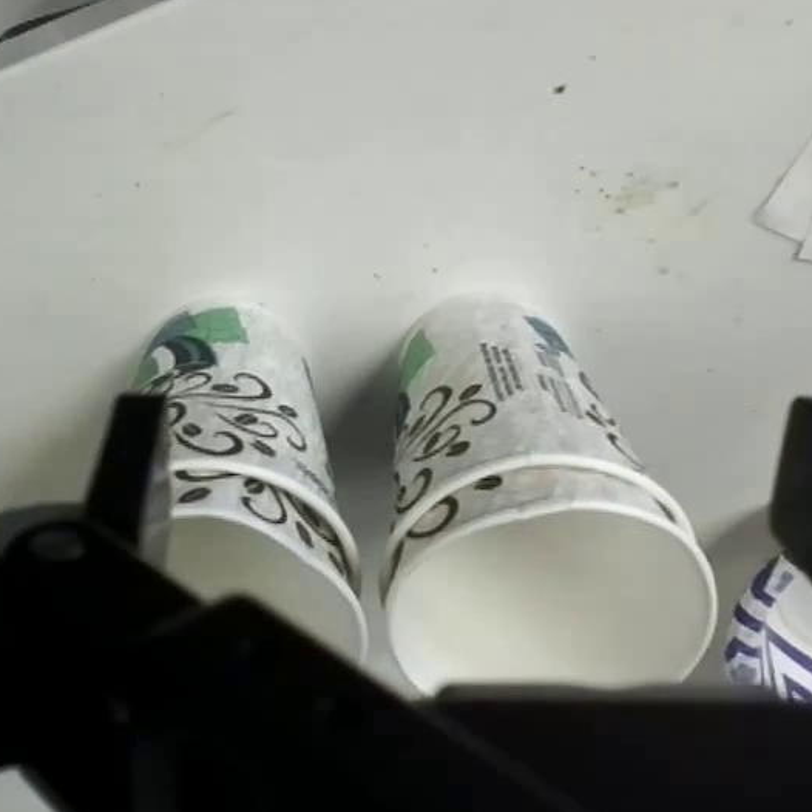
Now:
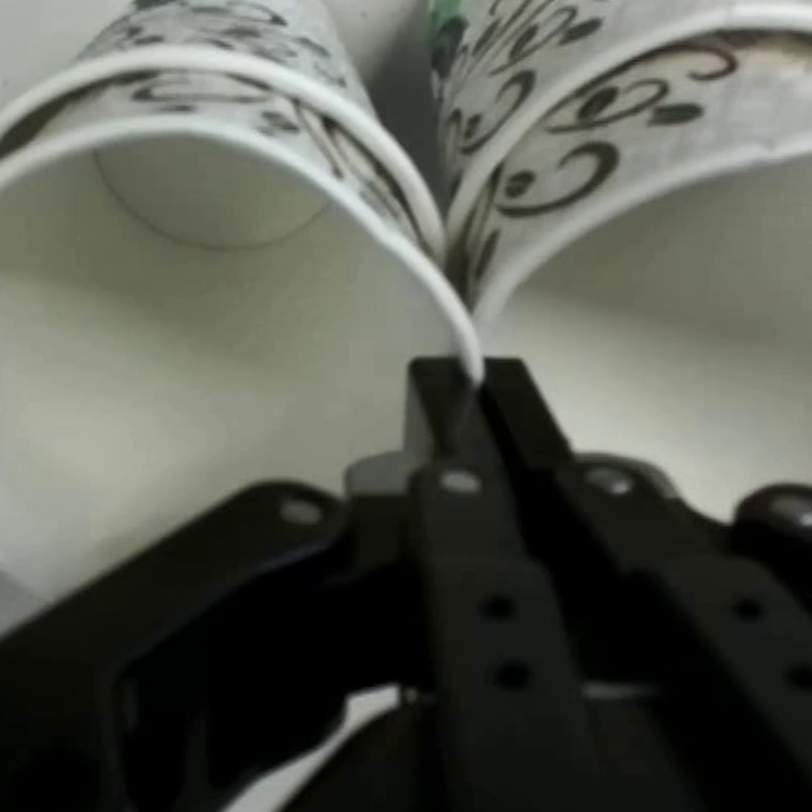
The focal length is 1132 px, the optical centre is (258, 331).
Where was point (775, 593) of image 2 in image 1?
on the gripper
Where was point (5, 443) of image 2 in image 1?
hidden
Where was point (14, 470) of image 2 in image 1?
hidden
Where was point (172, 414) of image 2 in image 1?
hidden
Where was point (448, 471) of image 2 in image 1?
on the gripper
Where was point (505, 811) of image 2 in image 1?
on the gripper
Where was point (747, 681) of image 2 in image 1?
on the gripper
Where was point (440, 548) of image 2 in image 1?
on the gripper
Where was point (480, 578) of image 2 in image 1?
on the gripper
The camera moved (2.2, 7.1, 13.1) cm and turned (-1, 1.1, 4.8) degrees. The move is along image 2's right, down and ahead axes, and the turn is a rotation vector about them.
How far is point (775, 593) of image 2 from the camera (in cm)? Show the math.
Same point in image 1: it moves with the camera, so can't triangulate
Depth by eye ~ 9.9 cm
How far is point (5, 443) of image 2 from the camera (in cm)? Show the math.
Same point in image 1: hidden, so can't triangulate
Depth by eye ~ 19.2 cm
